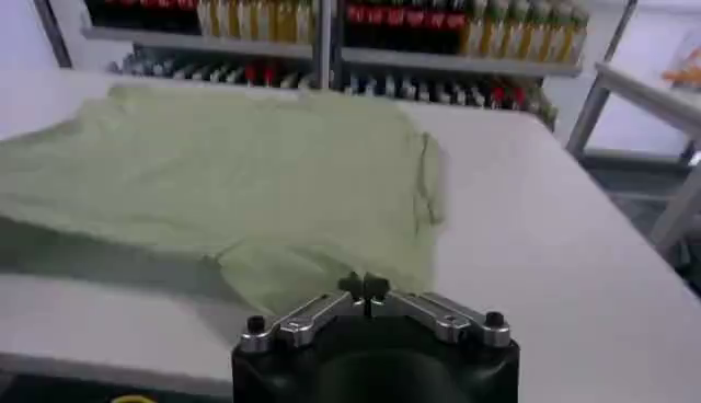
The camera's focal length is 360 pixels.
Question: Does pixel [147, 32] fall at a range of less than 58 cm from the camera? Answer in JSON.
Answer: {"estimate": false}

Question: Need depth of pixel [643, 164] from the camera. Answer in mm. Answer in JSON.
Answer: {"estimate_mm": 2203}

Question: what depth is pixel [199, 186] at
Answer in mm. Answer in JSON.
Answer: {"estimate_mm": 436}

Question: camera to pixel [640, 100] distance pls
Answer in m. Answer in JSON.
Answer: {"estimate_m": 1.017}

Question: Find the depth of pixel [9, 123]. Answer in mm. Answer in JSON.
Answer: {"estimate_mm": 533}

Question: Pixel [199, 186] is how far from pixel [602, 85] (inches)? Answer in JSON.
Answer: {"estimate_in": 51.2}

